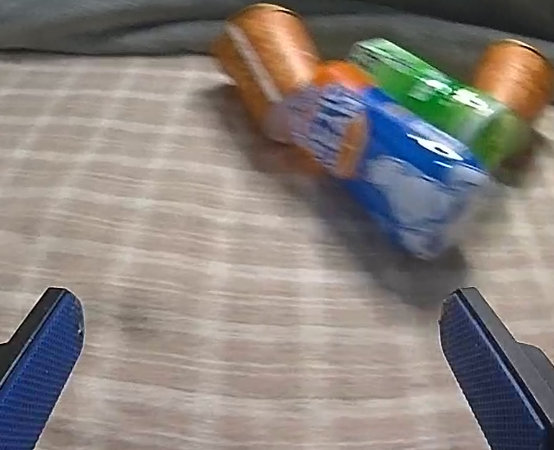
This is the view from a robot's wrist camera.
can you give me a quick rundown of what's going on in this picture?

a gripper with two blue-padded fingers is open over a checked fabric surface. a few colourful items, including a blue and white one, a green one and some orange-brown ones, are clustered toward the upper right. some of them look blurry, and there's dark grey material along the back.

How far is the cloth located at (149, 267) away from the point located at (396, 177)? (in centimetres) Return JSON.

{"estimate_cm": 13.6}

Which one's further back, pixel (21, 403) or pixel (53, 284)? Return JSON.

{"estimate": "pixel (53, 284)"}

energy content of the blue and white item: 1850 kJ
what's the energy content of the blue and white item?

1850 kJ

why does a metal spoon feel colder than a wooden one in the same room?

metal conducts heat away from your hand faster than wood does, so it feels colder even at the same temperature.

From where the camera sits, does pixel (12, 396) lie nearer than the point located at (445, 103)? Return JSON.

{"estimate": true}

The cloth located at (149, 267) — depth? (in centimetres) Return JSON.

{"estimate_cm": 25.7}

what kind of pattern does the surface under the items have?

it has a faded plaid pattern of pale lines on a beige-brown background.

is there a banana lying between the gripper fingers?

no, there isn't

